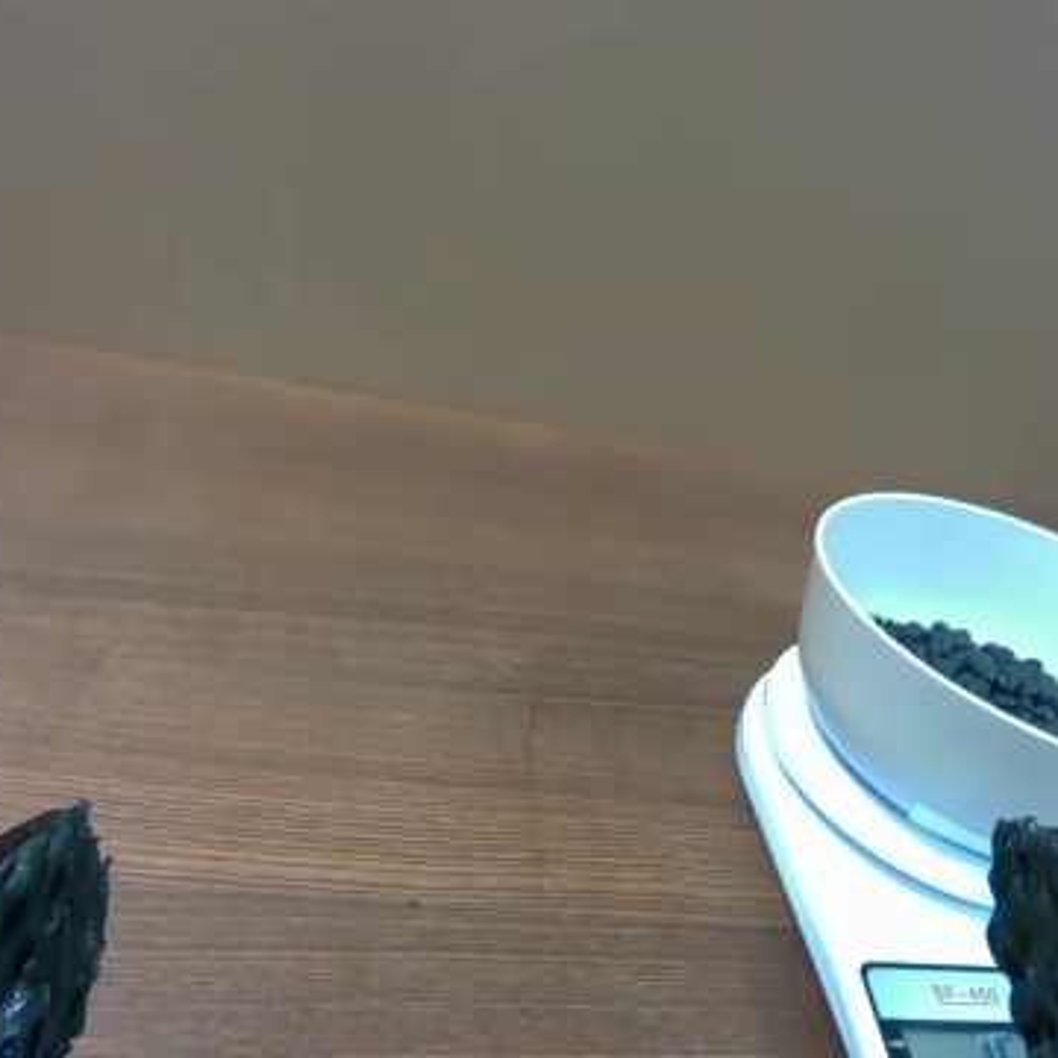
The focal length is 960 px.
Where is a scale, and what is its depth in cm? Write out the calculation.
Position in the image: (891, 894)
Endpoints: (788, 898), (941, 838)
Apparent size = √((941 − 788)² + (898 − 838)²) = 164 px
True size ≈ 5.3 cm
Distance = focal length × true size / apparent size = 960 × 5.3 / 164 = 31.0 cm
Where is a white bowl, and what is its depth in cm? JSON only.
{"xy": [930, 559], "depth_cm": 40.9}
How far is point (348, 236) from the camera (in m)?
0.56
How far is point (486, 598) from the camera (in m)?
0.44
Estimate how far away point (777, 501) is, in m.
0.61
